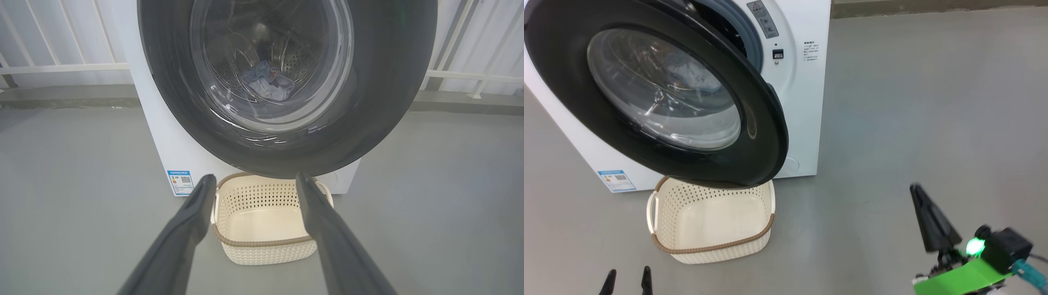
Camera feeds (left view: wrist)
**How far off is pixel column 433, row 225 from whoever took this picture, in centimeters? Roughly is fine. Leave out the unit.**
59

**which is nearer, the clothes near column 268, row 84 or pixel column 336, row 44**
pixel column 336, row 44

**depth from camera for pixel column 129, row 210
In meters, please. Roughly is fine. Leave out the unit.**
0.63

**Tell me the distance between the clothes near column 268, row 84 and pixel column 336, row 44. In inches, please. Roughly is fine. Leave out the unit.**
8

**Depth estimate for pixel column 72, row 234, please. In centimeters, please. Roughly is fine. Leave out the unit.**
56

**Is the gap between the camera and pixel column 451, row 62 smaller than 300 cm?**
Yes.

